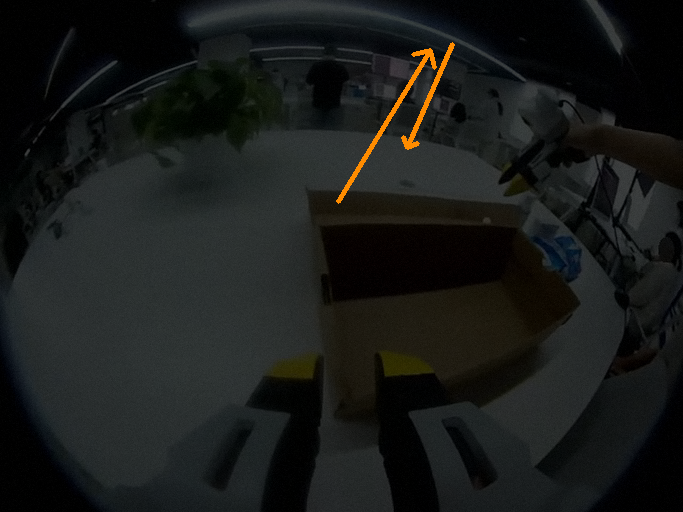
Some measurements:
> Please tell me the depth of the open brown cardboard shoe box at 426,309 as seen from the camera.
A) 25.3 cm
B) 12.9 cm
A) 25.3 cm
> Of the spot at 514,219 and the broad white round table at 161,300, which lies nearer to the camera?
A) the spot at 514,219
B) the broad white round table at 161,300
B) the broad white round table at 161,300
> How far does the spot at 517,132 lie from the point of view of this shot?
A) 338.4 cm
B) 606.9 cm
A) 338.4 cm
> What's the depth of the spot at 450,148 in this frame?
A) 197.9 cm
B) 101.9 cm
B) 101.9 cm
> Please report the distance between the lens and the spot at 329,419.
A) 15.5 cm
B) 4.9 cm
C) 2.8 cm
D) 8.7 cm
A) 15.5 cm
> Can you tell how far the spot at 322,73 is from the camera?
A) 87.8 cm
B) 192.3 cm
B) 192.3 cm
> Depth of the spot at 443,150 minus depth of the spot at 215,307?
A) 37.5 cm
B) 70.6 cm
B) 70.6 cm
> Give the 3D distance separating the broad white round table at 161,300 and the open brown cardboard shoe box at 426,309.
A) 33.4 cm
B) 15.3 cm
A) 33.4 cm
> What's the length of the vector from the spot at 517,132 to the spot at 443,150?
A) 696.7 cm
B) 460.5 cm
B) 460.5 cm
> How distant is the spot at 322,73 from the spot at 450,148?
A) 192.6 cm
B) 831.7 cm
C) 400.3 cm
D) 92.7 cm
A) 192.6 cm
